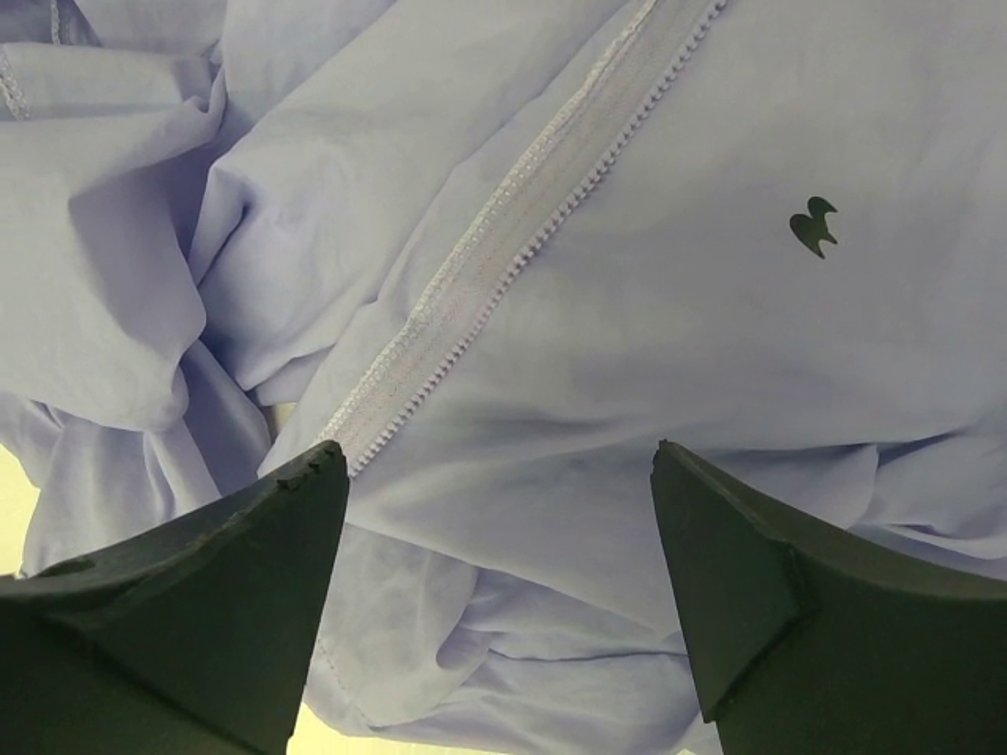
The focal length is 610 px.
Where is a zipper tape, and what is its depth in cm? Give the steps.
Position in the image: (520, 205)
Endpoints: (490, 201), (544, 242)
Apparent size = √((544 - 490)² + (242 - 201)²) = 68 px
Real size ≈ 2.1 cm
Distance from the camera = focal length · real size / apparent size = 610 · 2.1 / 68 = 18.8 cm
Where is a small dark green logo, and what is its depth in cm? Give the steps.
Position in the image: (812, 230)
Endpoints: (802, 243), (834, 207)
Apparent size = √((834 - 802)² + (243 - 207)²) = 48 px
Real size ≈ 1.4 cm
Distance from the camera = focal length · real size / apparent size = 610 · 1.4 / 48 = 17.8 cm
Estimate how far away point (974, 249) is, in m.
0.177
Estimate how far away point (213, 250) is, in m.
0.237
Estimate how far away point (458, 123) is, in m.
0.199
